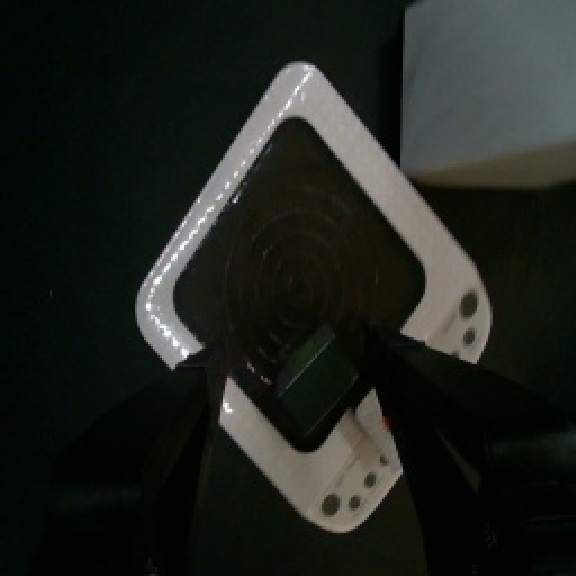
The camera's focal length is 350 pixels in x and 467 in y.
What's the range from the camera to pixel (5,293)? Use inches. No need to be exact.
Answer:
~8 in
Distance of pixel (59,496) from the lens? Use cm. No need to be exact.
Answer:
~7 cm
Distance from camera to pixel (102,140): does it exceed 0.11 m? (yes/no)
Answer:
Yes
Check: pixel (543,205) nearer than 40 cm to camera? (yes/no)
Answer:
Yes
